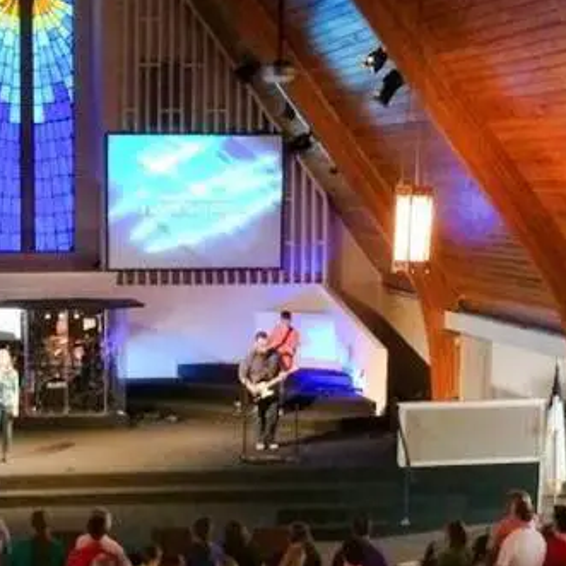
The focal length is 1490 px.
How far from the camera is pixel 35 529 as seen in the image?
966cm

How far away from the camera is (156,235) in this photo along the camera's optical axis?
1862cm

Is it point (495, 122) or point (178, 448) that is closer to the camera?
point (495, 122)

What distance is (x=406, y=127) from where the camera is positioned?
47.1ft

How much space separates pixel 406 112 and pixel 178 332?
668cm

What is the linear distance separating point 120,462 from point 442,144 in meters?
4.59

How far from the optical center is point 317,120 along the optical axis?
50.8 feet

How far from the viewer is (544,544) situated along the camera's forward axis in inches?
396

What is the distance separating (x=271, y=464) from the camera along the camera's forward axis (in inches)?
604

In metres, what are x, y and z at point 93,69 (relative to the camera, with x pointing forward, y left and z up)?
(19.49, 2.47, 2.78)

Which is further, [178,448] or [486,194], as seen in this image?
[178,448]

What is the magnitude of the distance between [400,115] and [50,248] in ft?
22.8

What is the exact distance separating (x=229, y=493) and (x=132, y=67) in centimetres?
684

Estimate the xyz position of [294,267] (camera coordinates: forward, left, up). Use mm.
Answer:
(19906, -151, 199)

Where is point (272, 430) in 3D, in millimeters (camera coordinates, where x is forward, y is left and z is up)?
(15936, 108, -1571)

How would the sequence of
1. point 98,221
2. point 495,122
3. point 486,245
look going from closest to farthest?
point 495,122 → point 486,245 → point 98,221

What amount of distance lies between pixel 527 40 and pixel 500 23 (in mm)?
297

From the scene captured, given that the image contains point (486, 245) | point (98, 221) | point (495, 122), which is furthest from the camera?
point (98, 221)

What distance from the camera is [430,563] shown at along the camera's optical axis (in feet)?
37.9

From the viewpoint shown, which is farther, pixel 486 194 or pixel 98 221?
pixel 98 221

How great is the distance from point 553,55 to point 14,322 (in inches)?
381

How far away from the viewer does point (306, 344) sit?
1997 centimetres

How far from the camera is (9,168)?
64.2 feet
